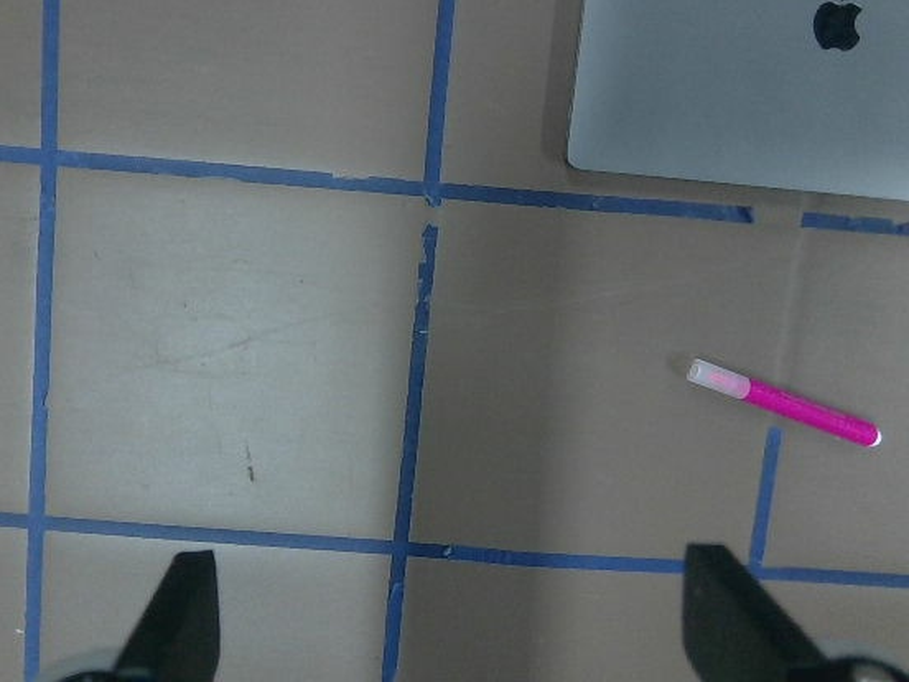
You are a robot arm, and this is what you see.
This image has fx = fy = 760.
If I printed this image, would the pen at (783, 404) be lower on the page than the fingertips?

No.

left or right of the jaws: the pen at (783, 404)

Should be right.

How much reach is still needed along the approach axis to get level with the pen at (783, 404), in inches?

Looks like 12.9 inches.

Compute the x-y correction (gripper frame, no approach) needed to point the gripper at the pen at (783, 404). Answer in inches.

Move 9.6 inches right and 2.0 inches down.

